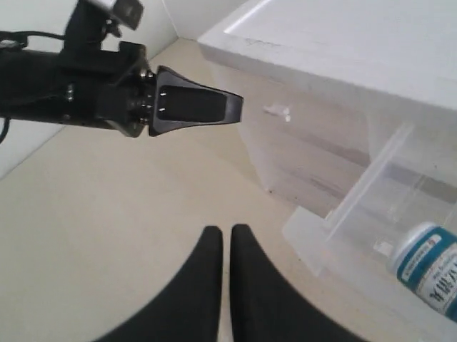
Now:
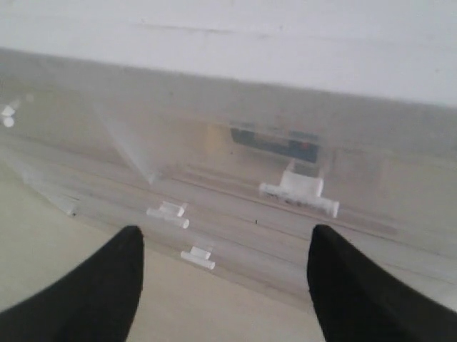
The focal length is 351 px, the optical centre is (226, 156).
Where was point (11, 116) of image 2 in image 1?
[288, 114]
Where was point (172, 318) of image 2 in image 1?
[348, 294]
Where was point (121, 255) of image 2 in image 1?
on the gripper
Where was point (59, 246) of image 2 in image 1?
[257, 213]
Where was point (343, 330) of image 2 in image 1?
on the gripper
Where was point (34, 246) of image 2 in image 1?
[238, 209]
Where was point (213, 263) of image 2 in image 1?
hidden
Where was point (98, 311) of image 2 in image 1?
on the gripper
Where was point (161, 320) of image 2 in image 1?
[338, 292]
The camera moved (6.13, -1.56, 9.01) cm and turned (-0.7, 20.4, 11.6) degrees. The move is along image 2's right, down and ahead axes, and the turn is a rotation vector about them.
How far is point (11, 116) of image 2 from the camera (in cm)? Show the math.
In image 1: (288, 114)
Lens distortion: small
Corrected for the turn = (288, 114) rotated by (0.7, -20.4, -11.6) degrees = (152, 110)
Parallax in x = 152 − 11 = 141 px
Pixels from centre = 152 − 226 = -74 px
Depth = (focal length × move right − pixels from centre × move ahead) ÷ parallax = (351 × 6.13 − (-74) × 9.01) ÷ 141 = (2151.63 − (-666.74)) ÷ 141 = 2818.37 ÷ 141 = 20.0 cm
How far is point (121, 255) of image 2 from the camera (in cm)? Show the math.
In image 1: it moves with the camera, so can't triangulate
Estimated depth ≈ 9.6 cm
